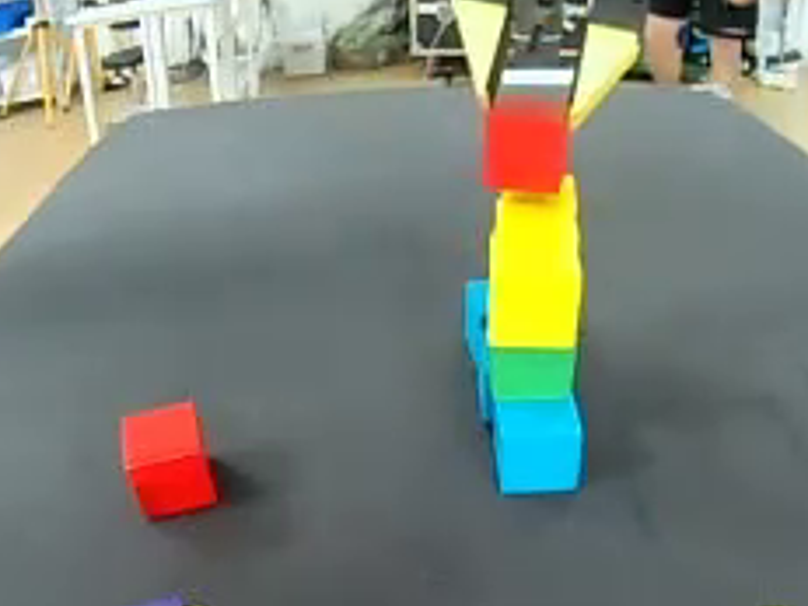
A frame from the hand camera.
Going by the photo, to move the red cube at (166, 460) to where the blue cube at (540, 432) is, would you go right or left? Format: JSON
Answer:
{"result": "right"}
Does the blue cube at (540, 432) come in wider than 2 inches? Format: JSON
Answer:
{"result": false}
